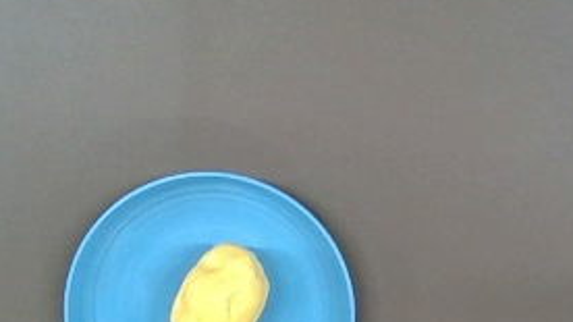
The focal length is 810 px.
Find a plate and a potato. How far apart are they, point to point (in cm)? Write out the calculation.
Plate: pixel (133, 260), depth ≈ 56.3 cm
Potato: pixel (227, 287), depth ≈ 51.3 cm
Gap across the image ≈ 7.4 cm
Depth gap = 56.3 - 51.3 = 5.0 cm
Total distance = √(gap across the image² + depth gap²) = √(7.4² + 5.0²) = 8.9 cm
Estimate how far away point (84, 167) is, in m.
0.558
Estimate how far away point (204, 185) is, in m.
0.549
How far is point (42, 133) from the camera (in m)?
0.554
